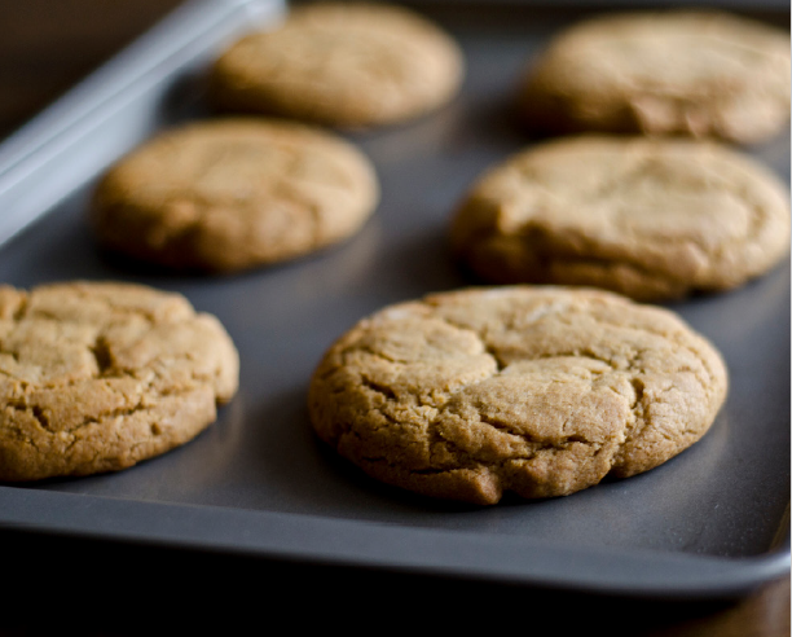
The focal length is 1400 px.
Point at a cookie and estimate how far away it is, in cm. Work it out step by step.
Location: (515, 391)
Edge pixels: (309, 403), (725, 379)
Span in pixels = √((725 - 309)² + (403 - 379)²) = 417 px
Physical span ≈ 8.4 cm
Distance = focal length × physical span / span in pixels = 1400 × 8.4 / 417 = 28.2 cm
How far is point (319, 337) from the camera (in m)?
0.333
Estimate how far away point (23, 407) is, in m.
0.287
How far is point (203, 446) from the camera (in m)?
0.296
